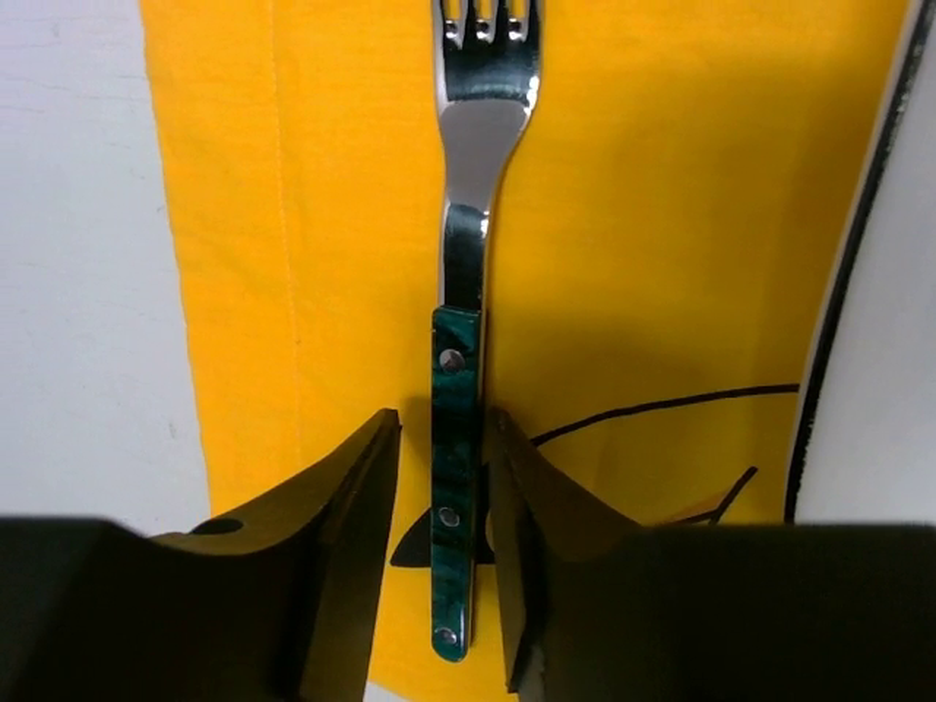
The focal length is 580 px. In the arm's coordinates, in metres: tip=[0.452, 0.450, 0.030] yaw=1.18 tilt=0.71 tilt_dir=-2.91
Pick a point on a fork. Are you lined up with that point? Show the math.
Fork: at (486, 54)
Where the gripper would land if lowered straight down: (444, 423)
Error right in the picture ≈ 0.012 m
Error up in the picture ≈ 0.085 m
Picture right, in the arm's axes = (cos(yaw), sin(yaw)) = (cos(1.18), sin(1.18)) = (0.381, 0.925)
Picture up, in the arm's axes = (-sin(yaw), cos(yaw)) = (-0.925, 0.381)
Move = error right × picture right + error up × picture up = 0.012 × (0.381, 0.925) + 0.085 × (-0.925, 0.381) = (-0.074, 0.043) m
Target = tip + move = (0.452, 0.450) + (-0.074, 0.043) = (0.378, 0.493) m
Distance to move = √((-0.074)² + 0.043²) = 0.086 m
Lined up (within 0.02 m)? 0.086 ≥ 0.02, so no
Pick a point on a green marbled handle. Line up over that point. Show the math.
Green marbled handle: at (457, 328)
Where the gripper would land if lowered straight down: (444, 423)
Error right in the picture ≈ 0.007 m
Error up in the picture ≈ 0.028 m
Picture right, in the arm's axes = (cos(yaw), sin(yaw)) = (cos(1.18), sin(1.18)) = (0.381, 0.925)
Picture up, in the arm's axes = (-sin(yaw), cos(yaw)) = (-0.925, 0.381)
Move = error right × picture right + error up × picture up = 0.007 × (0.381, 0.925) + 0.028 × (-0.925, 0.381) = (-0.023, 0.017) m
Target = tip + move = (0.452, 0.450) + (-0.023, 0.017) = (0.429, 0.467) m
Distance to move = √((-0.023)² + 0.017²) = 0.029 m
Lined up before the move (within 0.02 m)? 0.029 ≥ 0.02, so no
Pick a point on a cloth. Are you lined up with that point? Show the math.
Cloth: at (680, 183)
Where the gripper would land if lowered straight down: (444, 423)
Error right in the picture ≈ 0.052 m
Error up in the picture ≈ 0.061 m
Picture right, in the arm's axes = (cos(yaw), sin(yaw)) = (cos(1.18), sin(1.18)) = (0.381, 0.925)
Picture up, in the arm's axes = (-sin(yaw), cos(yaw)) = (-0.925, 0.381)
Move = error right × picture right + error up × picture up = 0.052 × (0.381, 0.925) + 0.061 × (-0.925, 0.381) = (-0.037, 0.071) m
Target = tip + move = (0.452, 0.450) + (-0.037, 0.071) = (0.415, 0.521) m
Distance to move = √((-0.037)² + 0.071²) = 0.080 m
Lined up (within 0.02 m)? 0.080 ≥ 0.02, so no
